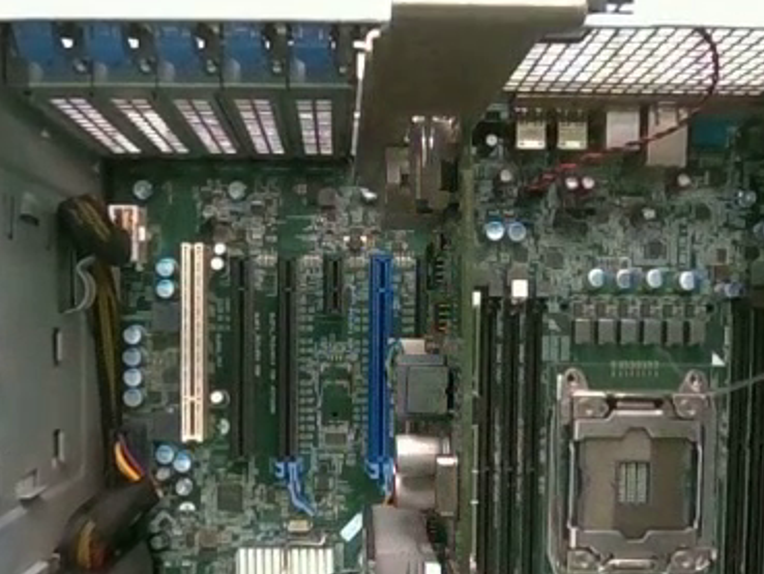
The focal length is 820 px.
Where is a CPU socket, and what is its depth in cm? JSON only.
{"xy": [630, 454], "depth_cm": 36.7}
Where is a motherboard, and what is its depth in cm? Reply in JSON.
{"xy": [634, 378], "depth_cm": 36.8}
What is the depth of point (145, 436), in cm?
35.9
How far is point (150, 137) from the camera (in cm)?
32.0
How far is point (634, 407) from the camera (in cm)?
36.5
